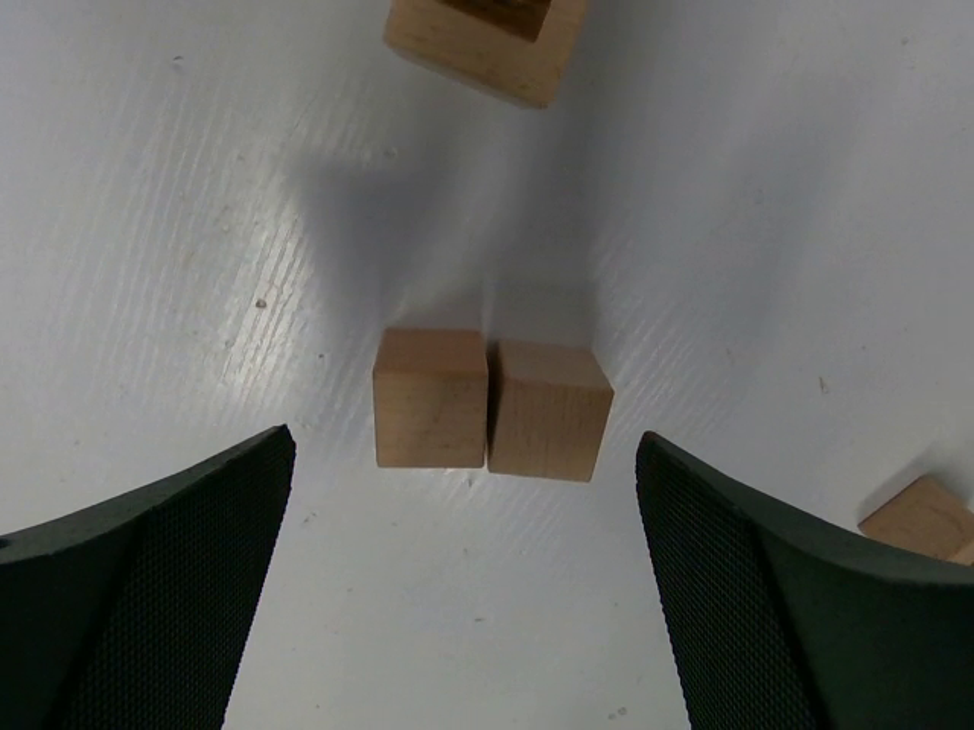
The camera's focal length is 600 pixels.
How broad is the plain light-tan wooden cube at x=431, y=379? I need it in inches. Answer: 1.1
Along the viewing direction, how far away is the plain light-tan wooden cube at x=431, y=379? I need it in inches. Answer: 6.0
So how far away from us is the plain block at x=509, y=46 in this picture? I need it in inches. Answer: 3.8
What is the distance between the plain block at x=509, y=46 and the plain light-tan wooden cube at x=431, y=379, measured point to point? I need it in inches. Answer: 3.2
